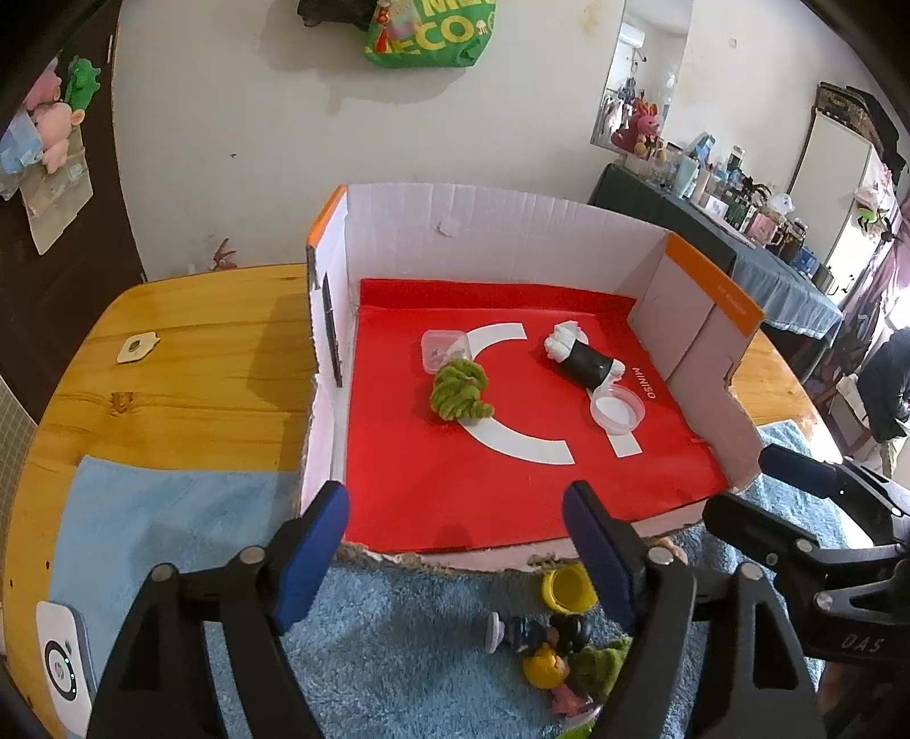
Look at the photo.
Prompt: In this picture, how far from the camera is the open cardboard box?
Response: 0.246 m

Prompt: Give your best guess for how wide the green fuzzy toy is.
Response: 0.037 m

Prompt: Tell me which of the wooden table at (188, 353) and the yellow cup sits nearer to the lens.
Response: the yellow cup

